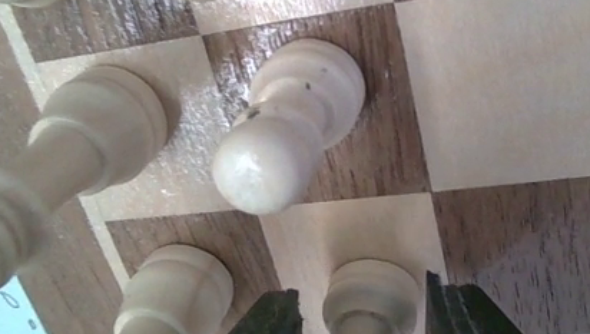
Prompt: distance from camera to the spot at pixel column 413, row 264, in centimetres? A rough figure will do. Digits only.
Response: 10

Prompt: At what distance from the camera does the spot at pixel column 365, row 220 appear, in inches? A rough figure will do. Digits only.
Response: 4

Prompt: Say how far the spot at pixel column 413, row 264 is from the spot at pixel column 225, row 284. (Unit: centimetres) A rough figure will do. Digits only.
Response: 3

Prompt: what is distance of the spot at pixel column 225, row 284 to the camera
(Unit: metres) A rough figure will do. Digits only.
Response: 0.11

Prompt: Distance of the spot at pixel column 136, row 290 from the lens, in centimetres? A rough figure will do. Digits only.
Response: 11

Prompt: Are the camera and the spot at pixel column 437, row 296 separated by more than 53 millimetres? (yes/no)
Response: yes

